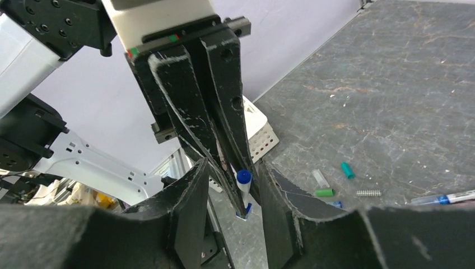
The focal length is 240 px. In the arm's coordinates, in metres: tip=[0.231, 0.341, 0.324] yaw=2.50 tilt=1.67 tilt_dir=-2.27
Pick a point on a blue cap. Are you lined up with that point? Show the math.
Blue cap: at (245, 177)
Spot straight below the gripper: (249, 178)
Error right in the image ≈ -0.003 m
Error up in the image ≈ 0.002 m
Image right, in the arm's axes = (cos(yaw), sin(yaw)) = (cos(2.50), sin(2.50)) = (-0.801, 0.598)
Image up, in the arm's axes = (-sin(yaw), cos(yaw)) = (-0.598, -0.801)
Move = error right · image right + error up · image up = -0.003 · (-0.801, 0.598) + 0.002 · (-0.598, -0.801) = (0.001, -0.003) m
Goal = tip + move = (0.231, 0.341) + (0.001, -0.003) = (0.232, 0.338) m
Length of the move = √(0.001² + (-0.003)²) = 0.003 m
Lined up (within 0.02 m)? 0.003 < 0.02, so yes
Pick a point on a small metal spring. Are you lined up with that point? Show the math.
Small metal spring: at (365, 193)
Spot straight below the gripper: (249, 178)
Error right in the image ≈ 0.057 m
Error up in the image ≈ 0.119 m, after correcting for the viewing angle (in raw pixels, the point is below the landing spot)
Image right, in the arm's axes = (cos(yaw), sin(yaw)) = (cos(2.50), sin(2.50)) = (-0.801, 0.598)
Image up, in the arm's axes = (-sin(yaw), cos(yaw)) = (-0.598, -0.801)
Move = error right · image right + error up · image up = 0.057 · (-0.801, 0.598) + 0.119 · (-0.598, -0.801) = (-0.117, -0.061) m
Goal = tip + move = (0.231, 0.341) + (-0.117, -0.061) = (0.114, 0.280) m
Length of the move = √((-0.117)² + (-0.061)²) = 0.132 m
Lined up (within 0.02 m)? 0.132 ≥ 0.02, so no
